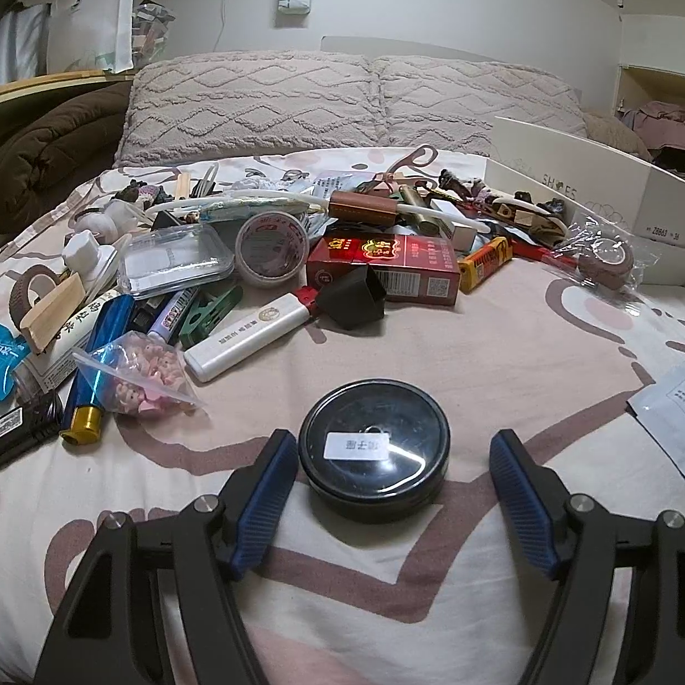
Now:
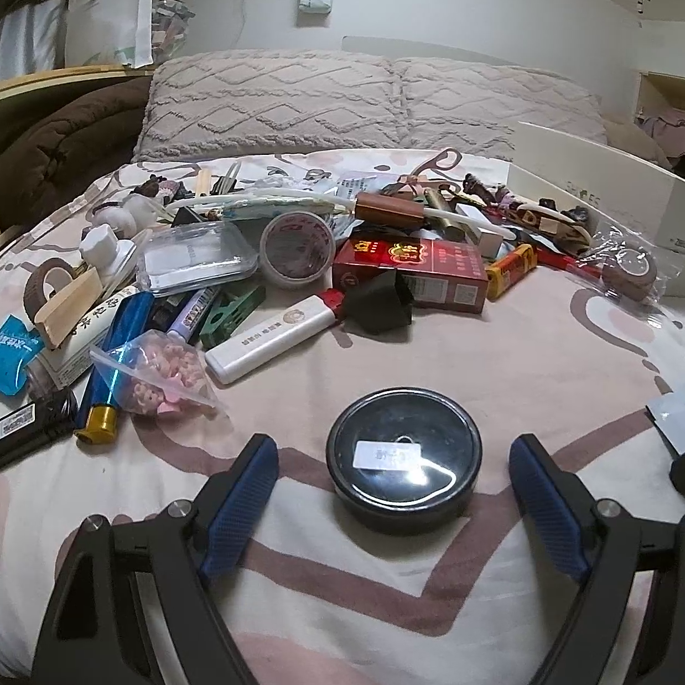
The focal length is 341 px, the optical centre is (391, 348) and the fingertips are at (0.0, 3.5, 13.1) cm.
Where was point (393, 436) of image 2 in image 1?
[362, 427]
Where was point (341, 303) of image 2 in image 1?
[315, 300]
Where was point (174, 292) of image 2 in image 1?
[153, 294]
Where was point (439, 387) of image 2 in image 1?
[410, 379]
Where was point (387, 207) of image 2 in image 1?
[360, 204]
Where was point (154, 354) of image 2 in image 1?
[134, 354]
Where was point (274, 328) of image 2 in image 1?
[250, 326]
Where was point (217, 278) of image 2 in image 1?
[195, 279]
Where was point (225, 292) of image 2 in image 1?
[203, 293]
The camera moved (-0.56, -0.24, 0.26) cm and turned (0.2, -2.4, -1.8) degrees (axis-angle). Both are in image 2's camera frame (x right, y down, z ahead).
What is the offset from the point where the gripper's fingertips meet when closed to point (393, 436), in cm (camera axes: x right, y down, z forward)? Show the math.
Same point in image 1: (362, 427)
Lens distortion: small
With the camera's turn undone = (362, 427) rotated by (-0.2, 2.4, 1.8) degrees = (374, 427)
Shift in x = 374 - 393 = -19 px
Pixels from centre = 374 - 391 = -17 px
Depth = (focal length * move right - pixels from centre * move ahead) / shift = (341 * (-0.56) - (-17) * 0.26) / (-19) = (-190.96 - (-4.42)) / (-19) = -186.54 / (-19) = 9.8 cm
Right of the camera = (x - centre x) * depth / focal length = (393 - 391) * 9.8 / 341 = 0.1 cm
Down from the camera = (y - centre y) * depth / focal length = (436 - 348) * 9.8 / 341 = 2.5 cm
From the fingertips = (right, down, depth) - fingertips = (0.1, 2.5, 9.8) - (0.0, 3.5, 13.1) = (0.1, -1.0, -3.3) cm
If I closed now, would that point be between the fingertips? maybe
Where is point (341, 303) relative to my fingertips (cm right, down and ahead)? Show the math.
Same point in image 1: (315, 300)
Lens distortion: small
With the camera's turn undone = (315, 300) rotated by (-0.2, 2.4, 1.8) degrees = (331, 299)
Shift in x = 331 - 341 = -10 px
Pixels from centre = 331 - 391 = -60 px
Depth = (focal length * move right - pixels from centre * move ahead) / shift = (341 * (-0.56) - (-60) * 0.26) / (-10) = (-190.96 - (-15.6)) / (-10) = -175.36 / (-10) = 17.5 cm
Right of the camera = (x - centre x) * depth / focal length = (341 - 391) * 17.5 / 341 = -2.6 cm
Down from the camera = (y - centre y) * depth / focal length = (303 - 348) * 17.5 / 341 = -2.3 cm
From the fingertips = (right, down, depth) - fingertips = (-2.6, -2.3, 17.5) - (0.0, 3.5, 13.1) = (-2.6, -5.8, 4.4) cm
If I closed now, would that point be between the fingertips? no
